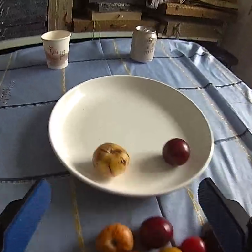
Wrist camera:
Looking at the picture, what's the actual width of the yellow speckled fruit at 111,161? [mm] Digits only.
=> 44
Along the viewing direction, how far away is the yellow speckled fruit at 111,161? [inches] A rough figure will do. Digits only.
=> 9
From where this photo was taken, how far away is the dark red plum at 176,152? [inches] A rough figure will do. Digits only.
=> 10
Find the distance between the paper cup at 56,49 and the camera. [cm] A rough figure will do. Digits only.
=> 41
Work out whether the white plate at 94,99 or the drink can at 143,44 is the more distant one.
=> drink can
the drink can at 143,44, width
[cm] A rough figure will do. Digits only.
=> 6
